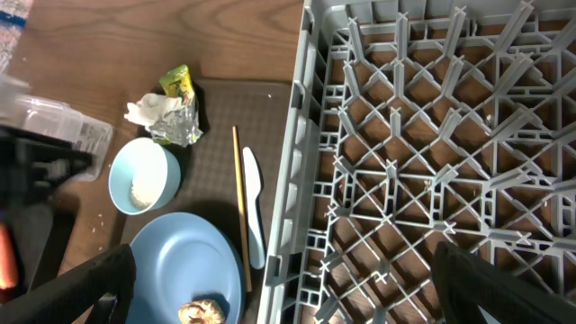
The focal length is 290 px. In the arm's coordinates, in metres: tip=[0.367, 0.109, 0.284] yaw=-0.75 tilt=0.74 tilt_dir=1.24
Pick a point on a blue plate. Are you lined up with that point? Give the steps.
Blue plate: pixel (189, 268)
Going straight down, the gripper lands at: (368, 241)
Offset right in the picture ≈ -0.260 m
Offset up in the picture ≈ -0.043 m
Picture right, in the arm's axes = (cos(yaw), sin(yaw)) = (cos(-0.75), sin(-0.75)) = (0.732, -0.682)
Picture up, in the arm's axes = (-sin(yaw), cos(yaw)) = (0.682, 0.732)
Move = offset right * picture right + offset up * picture up = -0.260 * (0.732, -0.682) + (-0.043) * (0.682, 0.732) = (-0.220, 0.146) m
New position = tip + move = (0.367, 0.109) + (-0.220, 0.146) = (0.147, 0.255) m
Distance to move = sqrt((-0.220)^2 + 0.146^2) = 0.264 m
Lined up (within 0.02 m)? 0.264 >= 0.02, so no
